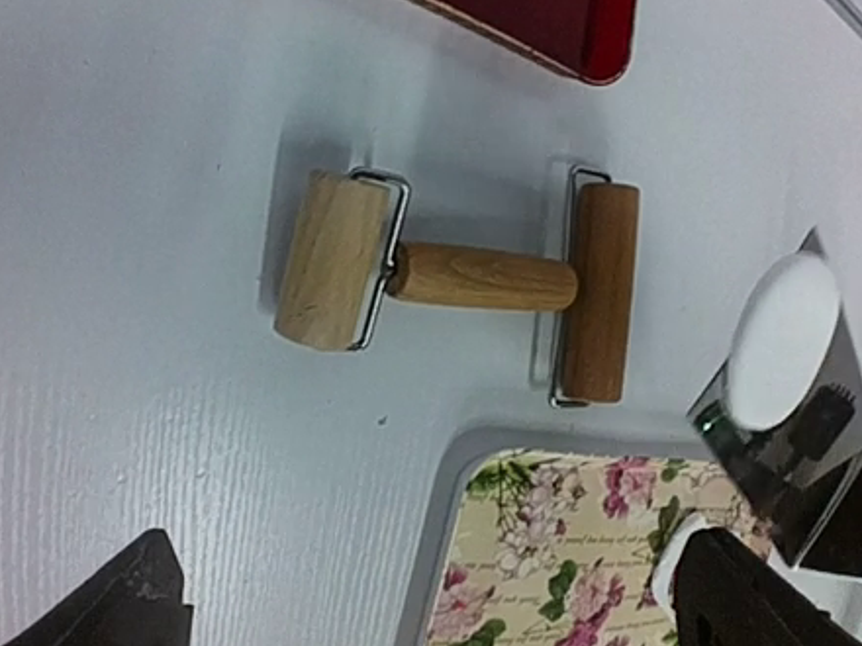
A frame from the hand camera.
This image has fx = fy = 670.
How much space is there between your fingertips and the wooden rolling-pin handle at pixel 455,276 in centimetres? Number only.
16.8

need the TCP aimed at the floral tray at pixel 547,619, camera frame up or down?
down

Robot, is the red tray at pixel 561,8 under 20 centimeters from your finger tips? True or false?
false

Along the gripper's forward direction, how far do the fingertips have left to the floral tray at pixel 547,619 in centimetres? Number only.
13.2

How far sideways must you move the gripper to be aligned with the floral tray at pixel 547,619 in centimetres?
5.5 to the right

